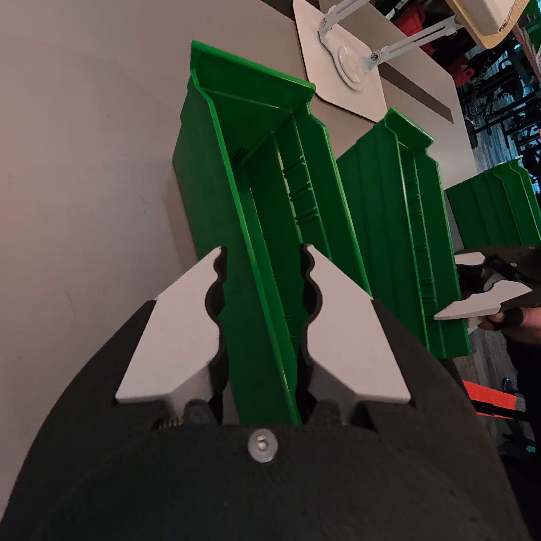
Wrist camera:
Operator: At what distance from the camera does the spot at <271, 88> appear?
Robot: 18.6 cm
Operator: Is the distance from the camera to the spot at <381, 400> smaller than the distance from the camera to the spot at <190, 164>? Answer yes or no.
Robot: yes
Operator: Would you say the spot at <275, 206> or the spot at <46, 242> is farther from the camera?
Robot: the spot at <275, 206>
